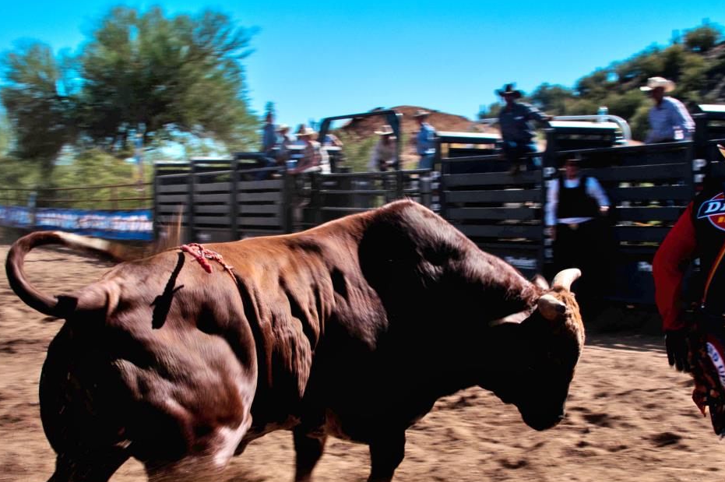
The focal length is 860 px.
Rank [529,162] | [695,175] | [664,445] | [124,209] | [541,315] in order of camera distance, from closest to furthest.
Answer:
1. [541,315]
2. [664,445]
3. [695,175]
4. [529,162]
5. [124,209]

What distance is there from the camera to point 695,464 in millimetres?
4360

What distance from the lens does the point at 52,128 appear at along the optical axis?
30.0 metres

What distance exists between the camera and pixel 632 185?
334 inches

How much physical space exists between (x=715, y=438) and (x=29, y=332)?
248 inches

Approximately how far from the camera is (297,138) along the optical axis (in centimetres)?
1409

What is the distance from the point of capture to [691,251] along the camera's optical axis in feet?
11.2

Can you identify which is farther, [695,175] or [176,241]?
[695,175]

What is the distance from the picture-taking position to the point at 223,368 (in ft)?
9.97

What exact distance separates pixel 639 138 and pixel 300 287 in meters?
30.9

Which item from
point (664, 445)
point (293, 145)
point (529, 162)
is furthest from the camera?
point (293, 145)

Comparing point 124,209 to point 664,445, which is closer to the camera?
point 664,445

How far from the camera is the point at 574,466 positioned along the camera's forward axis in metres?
4.50

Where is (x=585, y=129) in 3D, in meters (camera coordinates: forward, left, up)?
(8.85, -2.31, 1.15)

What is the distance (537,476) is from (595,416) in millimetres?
1042

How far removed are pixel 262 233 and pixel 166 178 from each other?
362cm

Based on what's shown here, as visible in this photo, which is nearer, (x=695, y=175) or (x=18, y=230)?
(x=695, y=175)

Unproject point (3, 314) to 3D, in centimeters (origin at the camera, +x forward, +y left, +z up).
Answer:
(910, 377, -78)

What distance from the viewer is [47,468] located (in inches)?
187

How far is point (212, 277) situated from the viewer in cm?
318

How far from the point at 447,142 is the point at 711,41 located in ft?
133

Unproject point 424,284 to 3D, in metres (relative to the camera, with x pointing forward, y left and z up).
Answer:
(3.90, -0.28, -0.20)

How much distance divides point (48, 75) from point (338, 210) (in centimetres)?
2151
